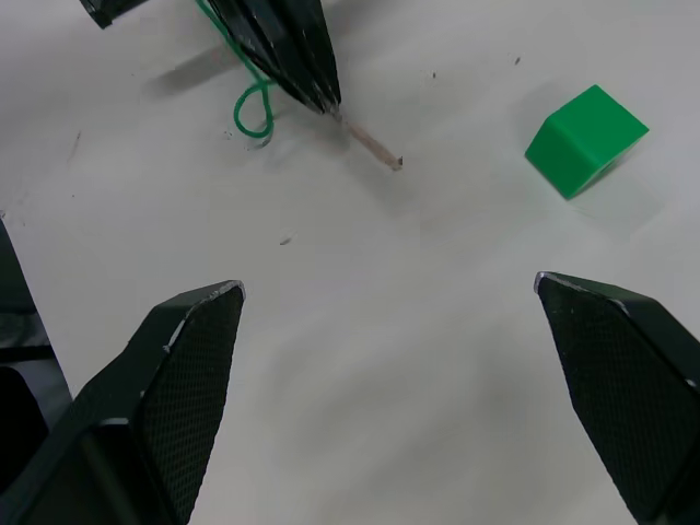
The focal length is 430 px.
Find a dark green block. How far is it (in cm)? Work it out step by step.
Position in the image: (592, 131)
Edge pixels: (556, 111), (609, 166)
Size in pixels = sqrt((609 - 556)^2 + (166 - 111)^2) = 76 px
True size ≈ 2.9 cm
Distance = focal length * true size / size in pixels = 430 * 2.9 / 76 = 16.4 cm
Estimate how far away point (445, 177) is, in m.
0.187
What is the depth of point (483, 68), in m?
0.207
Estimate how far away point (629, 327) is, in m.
0.069
